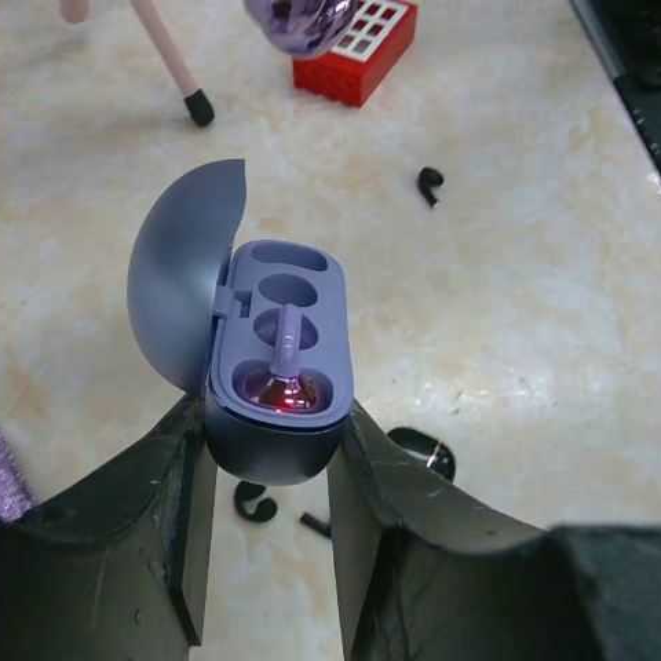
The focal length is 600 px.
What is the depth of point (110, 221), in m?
0.452
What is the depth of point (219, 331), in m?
0.114
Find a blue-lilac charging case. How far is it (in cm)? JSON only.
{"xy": [210, 295], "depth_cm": 11.1}
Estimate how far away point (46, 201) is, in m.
0.468
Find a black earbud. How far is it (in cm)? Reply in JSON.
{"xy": [262, 517], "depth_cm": 33.0}
